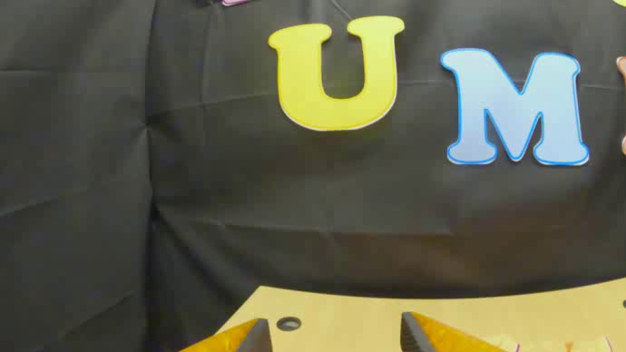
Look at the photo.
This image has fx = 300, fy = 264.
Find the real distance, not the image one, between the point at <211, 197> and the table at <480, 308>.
0.867m
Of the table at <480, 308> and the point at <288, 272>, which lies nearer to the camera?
the table at <480, 308>
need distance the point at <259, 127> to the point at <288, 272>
0.497m
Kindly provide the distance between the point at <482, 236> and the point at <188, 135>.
0.955m
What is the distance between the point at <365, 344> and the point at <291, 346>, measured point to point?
0.159m
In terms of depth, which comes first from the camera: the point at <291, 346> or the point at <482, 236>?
the point at <291, 346>
